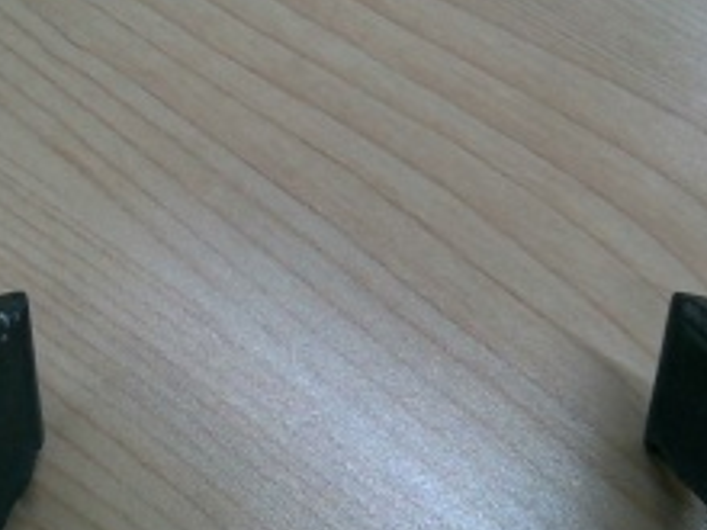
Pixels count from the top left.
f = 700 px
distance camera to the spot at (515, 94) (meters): 0.135
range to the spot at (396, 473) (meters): 0.098
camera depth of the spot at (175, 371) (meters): 0.102
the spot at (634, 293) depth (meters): 0.116
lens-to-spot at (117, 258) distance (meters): 0.111
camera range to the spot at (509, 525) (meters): 0.096
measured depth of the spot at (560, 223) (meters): 0.121
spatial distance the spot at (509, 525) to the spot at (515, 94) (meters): 0.078
